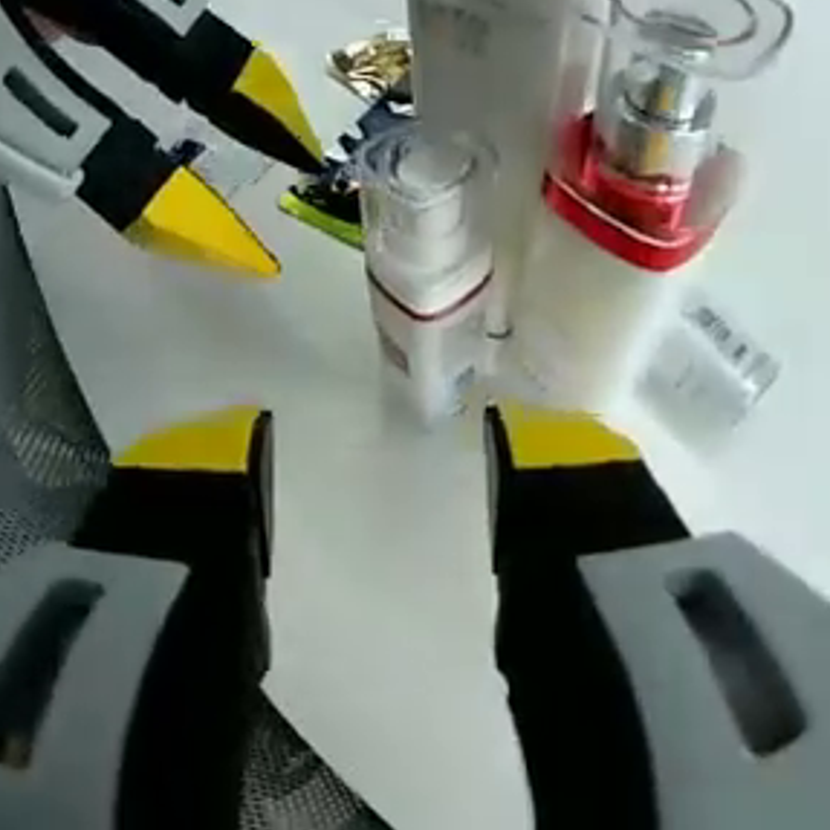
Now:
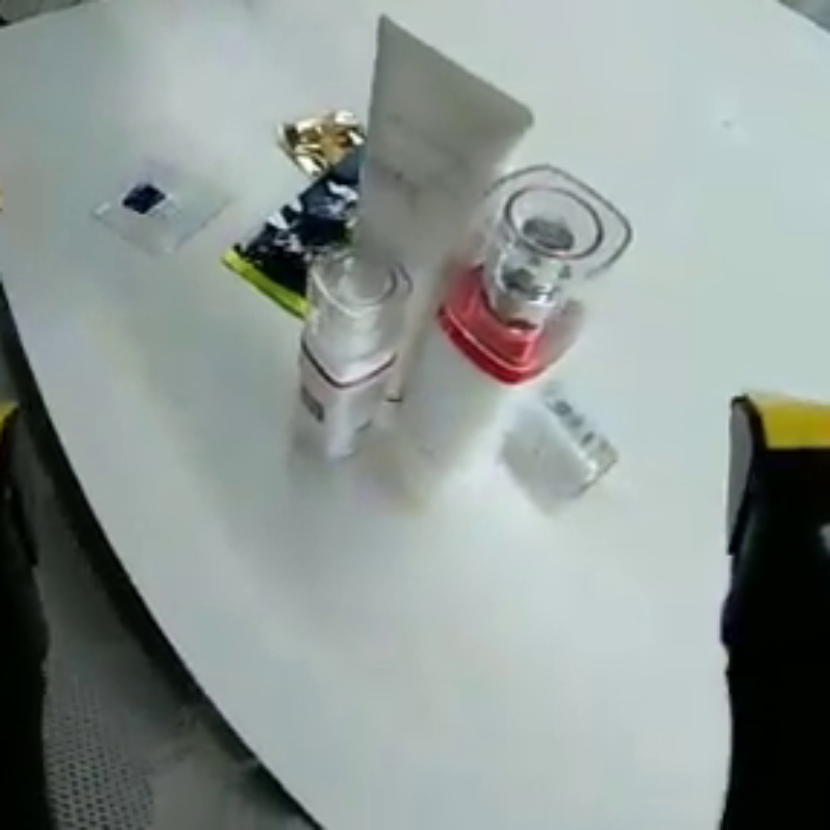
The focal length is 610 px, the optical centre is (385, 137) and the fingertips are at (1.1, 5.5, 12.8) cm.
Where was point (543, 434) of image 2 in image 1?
[688, 359]
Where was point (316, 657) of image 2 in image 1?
[434, 678]
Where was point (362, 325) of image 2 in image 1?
[439, 222]
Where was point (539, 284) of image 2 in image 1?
[679, 105]
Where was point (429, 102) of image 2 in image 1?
out of view
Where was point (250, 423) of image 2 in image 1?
[331, 397]
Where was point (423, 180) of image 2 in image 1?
[489, 10]
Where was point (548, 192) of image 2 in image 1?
out of view
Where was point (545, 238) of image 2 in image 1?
[680, 23]
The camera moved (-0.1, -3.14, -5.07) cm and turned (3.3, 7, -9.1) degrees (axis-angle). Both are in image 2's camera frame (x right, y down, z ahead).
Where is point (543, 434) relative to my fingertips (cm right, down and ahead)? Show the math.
Same point in image 1: (688, 359)
Lens distortion: too large to triangulate
Depth by eye ≈ 24.7 cm
Right of the camera ≈ 7.2 cm
Down from the camera ≈ 13.5 cm
From the fingertips = (right, down, depth) − fingertips = (7.2, 13.5, 24.7) − (1.1, 5.5, 12.8) = (6.1, 8.0, 11.9) cm
Between the fingers? no
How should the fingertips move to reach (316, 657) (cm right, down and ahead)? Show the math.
Same point in image 1: (434, 678)
Lens distortion: too large to triangulate
Depth by eye ≈ 17.2 cm
Right of the camera ≈ -2.7 cm
Down from the camera ≈ 20.3 cm
From the fingertips = (right, down, depth) − fingertips = (-2.7, 20.3, 17.2) − (1.1, 5.5, 12.8) = (-3.8, 14.8, 4.4) cm
Between the fingers? no
